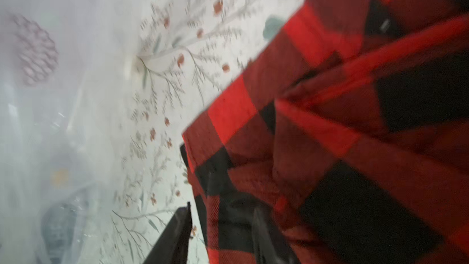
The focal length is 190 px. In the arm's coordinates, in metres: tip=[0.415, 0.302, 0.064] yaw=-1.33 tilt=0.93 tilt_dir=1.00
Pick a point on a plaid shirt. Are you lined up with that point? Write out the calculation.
Plaid shirt: pixel (349, 133)
Where the gripper would land if lowered vertically: (277, 196)
Offset right in the image ≈ 0.053 m
Offset up in the image ≈ 0.040 m
Image right, in the arm's axes = (cos(yaw), sin(yaw)) = (cos(-1.33), sin(-1.33)) = (0.238, -0.971)
Image up, in the arm's axes = (-sin(yaw), cos(yaw)) = (0.971, 0.238)
Move = offset right · image right + offset up · image up = 0.053 · (0.238, -0.971) + 0.040 · (0.971, 0.238) = (0.051, -0.042) m
Goal = tip + move = (0.415, 0.302) + (0.051, -0.042) = (0.466, 0.260) m
Length of the move = √(0.051² + (-0.042)²) = 0.066 m
Lined up (within 0.02 m)? 0.066 ≥ 0.02, so no
